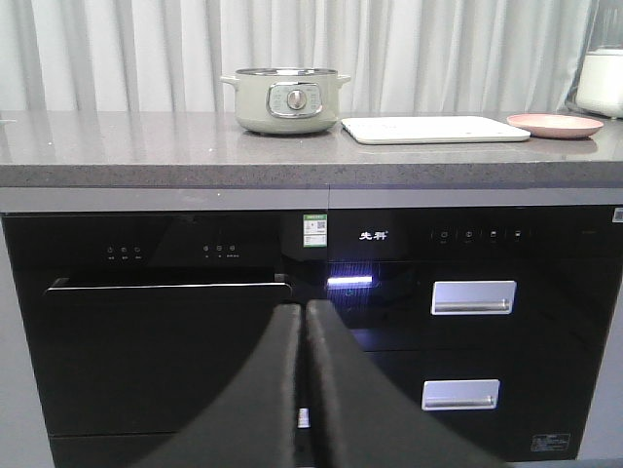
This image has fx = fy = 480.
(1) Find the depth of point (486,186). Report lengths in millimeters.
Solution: The estimated depth of point (486,186) from the camera is 875 millimeters.
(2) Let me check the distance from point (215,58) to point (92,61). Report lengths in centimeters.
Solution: The straight-line distance between point (215,58) and point (92,61) is 34.9 centimeters.
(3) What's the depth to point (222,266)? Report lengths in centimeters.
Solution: The depth of point (222,266) is 92.1 centimeters.
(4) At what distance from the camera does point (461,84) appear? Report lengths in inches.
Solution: Point (461,84) is at a depth of 57.2 inches.
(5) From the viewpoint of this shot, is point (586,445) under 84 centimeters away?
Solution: Nope
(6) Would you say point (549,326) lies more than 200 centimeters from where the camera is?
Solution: Nope
